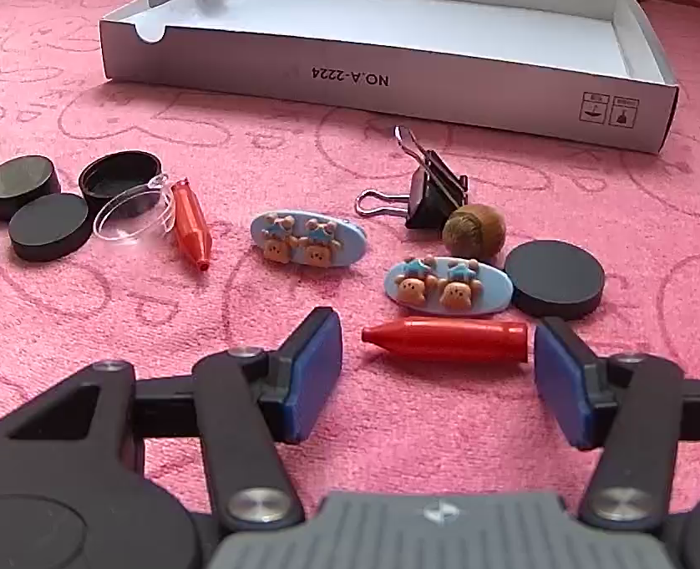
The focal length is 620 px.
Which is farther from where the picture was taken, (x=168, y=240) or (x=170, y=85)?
(x=170, y=85)

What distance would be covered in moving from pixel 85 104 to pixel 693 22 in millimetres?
492

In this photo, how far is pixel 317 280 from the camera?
204 mm

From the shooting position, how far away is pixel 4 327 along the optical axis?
18.3 cm

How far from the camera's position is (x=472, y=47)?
36.6 centimetres

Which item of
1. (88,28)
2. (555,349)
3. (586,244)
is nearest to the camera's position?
(555,349)

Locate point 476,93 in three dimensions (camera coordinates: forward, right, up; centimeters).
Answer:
(27.1, 5.7, 8.7)

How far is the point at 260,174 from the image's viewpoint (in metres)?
0.251

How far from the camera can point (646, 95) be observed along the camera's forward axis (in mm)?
247

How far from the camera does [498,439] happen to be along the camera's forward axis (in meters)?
0.155

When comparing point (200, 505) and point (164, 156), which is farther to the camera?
point (164, 156)

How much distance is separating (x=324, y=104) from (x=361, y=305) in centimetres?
14.0

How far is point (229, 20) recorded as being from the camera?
15.77 inches

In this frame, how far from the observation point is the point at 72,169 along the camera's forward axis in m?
0.256

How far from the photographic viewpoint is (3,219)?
224 millimetres

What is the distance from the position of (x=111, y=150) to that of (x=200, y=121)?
4.7 cm

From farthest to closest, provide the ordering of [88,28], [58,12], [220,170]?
[58,12]
[88,28]
[220,170]

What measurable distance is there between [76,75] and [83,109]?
52mm

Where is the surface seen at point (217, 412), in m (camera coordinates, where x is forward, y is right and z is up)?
(0.084, -0.019, -0.018)

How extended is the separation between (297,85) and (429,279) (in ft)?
0.494

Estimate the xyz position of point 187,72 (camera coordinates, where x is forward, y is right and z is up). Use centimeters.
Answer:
(30.7, -8.8, 10.8)

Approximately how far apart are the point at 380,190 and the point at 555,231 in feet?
0.230

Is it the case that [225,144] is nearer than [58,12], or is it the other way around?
[225,144]
